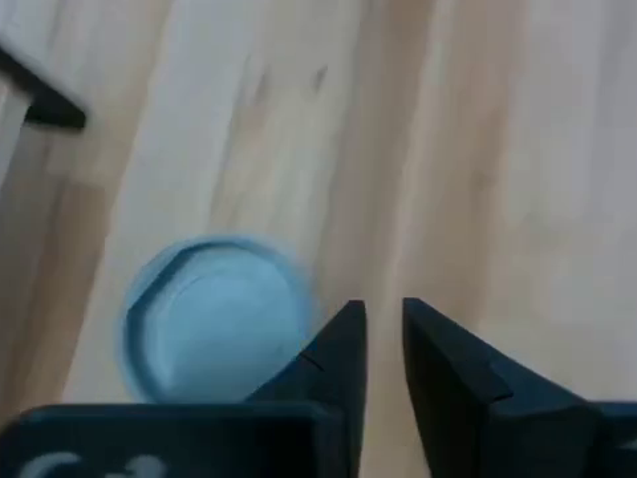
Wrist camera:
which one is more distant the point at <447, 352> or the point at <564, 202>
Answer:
point at <564, 202>
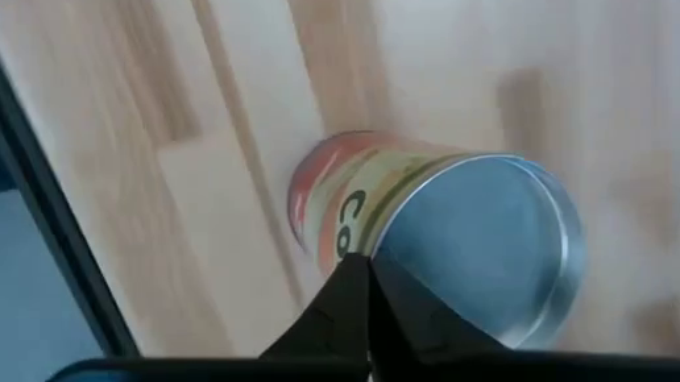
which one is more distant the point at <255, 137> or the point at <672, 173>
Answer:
point at <672, 173>
